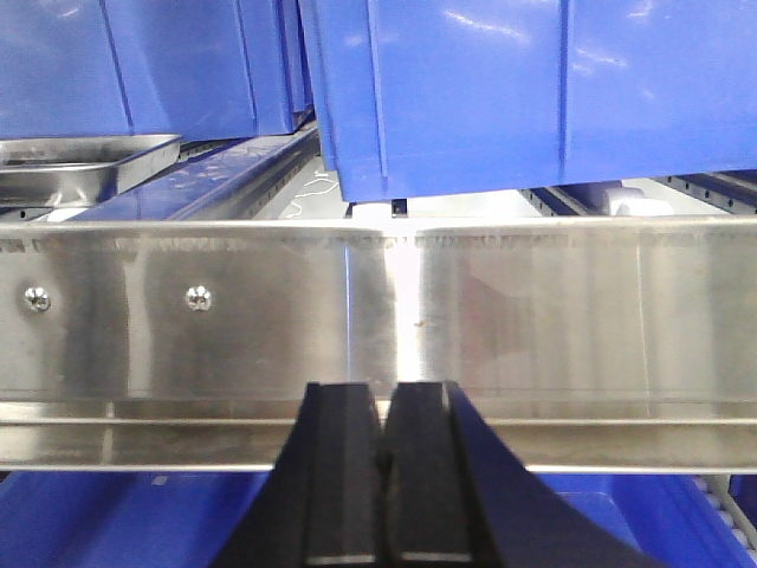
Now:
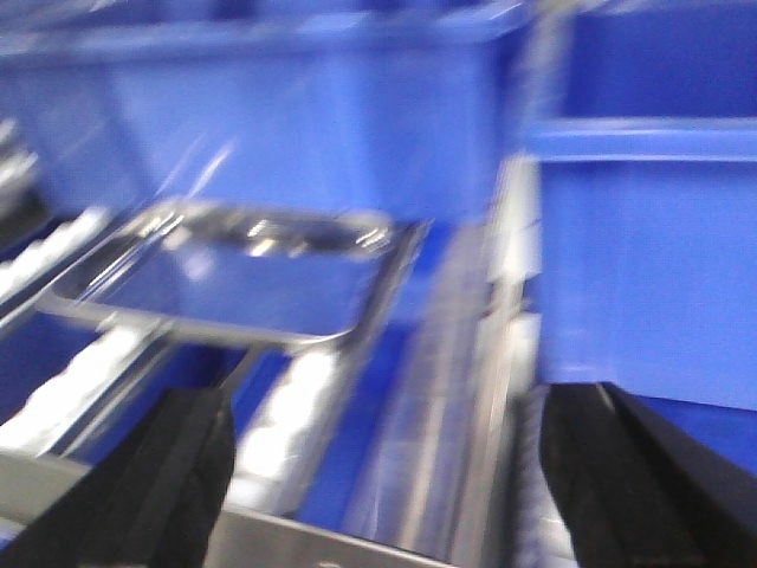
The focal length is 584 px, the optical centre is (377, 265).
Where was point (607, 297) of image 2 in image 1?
[390, 60]
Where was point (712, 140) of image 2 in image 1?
out of view
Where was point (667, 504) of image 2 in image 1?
on the gripper
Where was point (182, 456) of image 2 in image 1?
on the gripper
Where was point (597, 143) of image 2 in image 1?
out of view
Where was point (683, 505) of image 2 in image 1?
on the gripper
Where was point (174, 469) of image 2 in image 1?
on the gripper
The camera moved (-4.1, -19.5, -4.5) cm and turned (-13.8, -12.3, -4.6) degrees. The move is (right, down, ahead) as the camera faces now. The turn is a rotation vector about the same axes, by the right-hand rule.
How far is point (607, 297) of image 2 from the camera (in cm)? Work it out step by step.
Same point in image 1: (390, 60)
Lens distortion: small
With the camera's turn undone = (390, 60) rotated by (13.8, 12.3, 4.6) degrees = (554, -120)
Shift in y = -120 - 297 = -417 px
Pixels from centre = -120 - 265 = -385 px
Depth = (focal length * move down - pixels from centre * move ahead) / shift = (584 * (-19.5) - (-385) * (-4.5)) / (-417) = (-11388 - 1732.5) / (-417) = -13120.5 / (-417) = 31.5 cm
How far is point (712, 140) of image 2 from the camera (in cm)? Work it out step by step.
Same point in image 1: out of view, so can't triangulate
Estimated depth ≈ 24.3 cm
